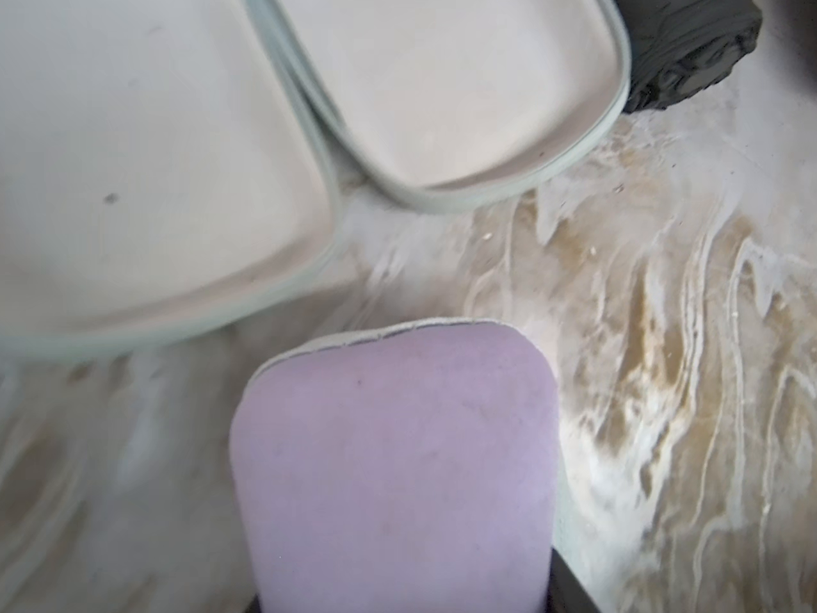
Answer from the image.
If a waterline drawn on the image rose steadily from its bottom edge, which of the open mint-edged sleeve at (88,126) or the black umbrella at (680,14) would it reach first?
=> the open mint-edged sleeve
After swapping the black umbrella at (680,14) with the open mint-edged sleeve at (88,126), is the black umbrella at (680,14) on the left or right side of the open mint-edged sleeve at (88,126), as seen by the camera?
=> left
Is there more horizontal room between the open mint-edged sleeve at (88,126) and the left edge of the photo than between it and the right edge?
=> no
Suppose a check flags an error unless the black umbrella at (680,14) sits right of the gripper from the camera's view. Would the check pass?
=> yes
